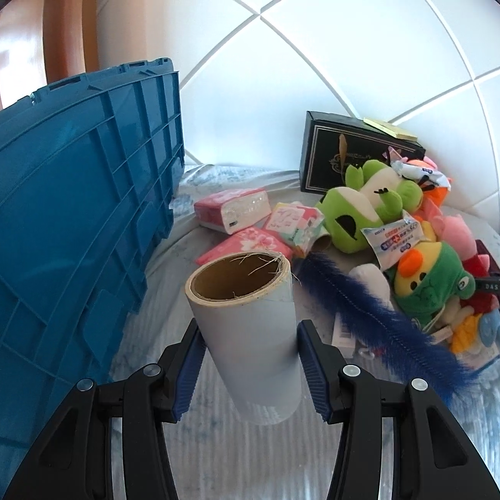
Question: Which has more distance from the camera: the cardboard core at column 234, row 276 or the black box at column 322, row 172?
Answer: Measured from the camera, the farther of the black box at column 322, row 172 and the cardboard core at column 234, row 276 is the black box.

